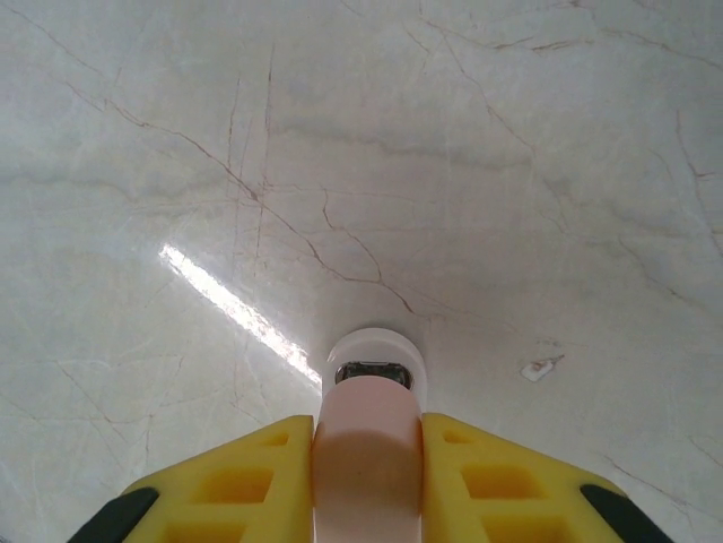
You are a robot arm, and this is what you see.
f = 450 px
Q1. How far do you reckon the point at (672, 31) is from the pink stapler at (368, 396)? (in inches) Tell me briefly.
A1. About 4.2 inches apart.

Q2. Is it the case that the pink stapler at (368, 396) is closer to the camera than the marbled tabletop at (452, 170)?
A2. yep

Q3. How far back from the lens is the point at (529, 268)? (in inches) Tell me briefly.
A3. Somewhere near 4.5 inches.

